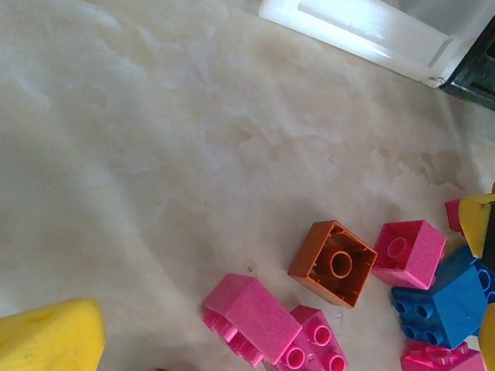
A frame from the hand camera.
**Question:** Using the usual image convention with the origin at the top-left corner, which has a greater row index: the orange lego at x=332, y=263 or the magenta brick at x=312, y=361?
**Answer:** The magenta brick.

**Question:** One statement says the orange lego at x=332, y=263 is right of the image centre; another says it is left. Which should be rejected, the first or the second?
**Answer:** The second.

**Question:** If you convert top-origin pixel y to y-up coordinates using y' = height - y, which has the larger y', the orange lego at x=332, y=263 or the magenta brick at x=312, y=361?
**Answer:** The orange lego.

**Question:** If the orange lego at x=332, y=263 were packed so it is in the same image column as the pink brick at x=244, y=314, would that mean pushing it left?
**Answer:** Yes.

